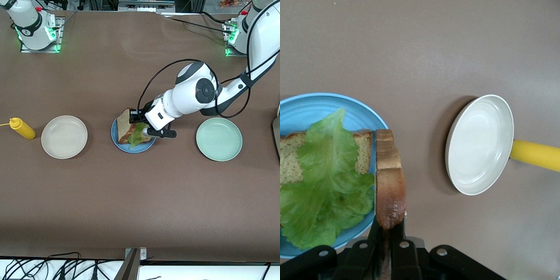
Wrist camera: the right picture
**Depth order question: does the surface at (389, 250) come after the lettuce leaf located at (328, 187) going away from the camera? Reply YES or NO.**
NO.

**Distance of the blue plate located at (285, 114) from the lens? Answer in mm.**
228 millimetres.

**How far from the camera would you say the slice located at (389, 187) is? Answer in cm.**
13.9 centimetres.

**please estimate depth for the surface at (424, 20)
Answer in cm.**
32.9 centimetres.

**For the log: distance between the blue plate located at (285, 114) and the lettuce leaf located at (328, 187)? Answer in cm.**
9.4 centimetres.

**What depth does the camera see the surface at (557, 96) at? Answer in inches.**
26.4 inches.

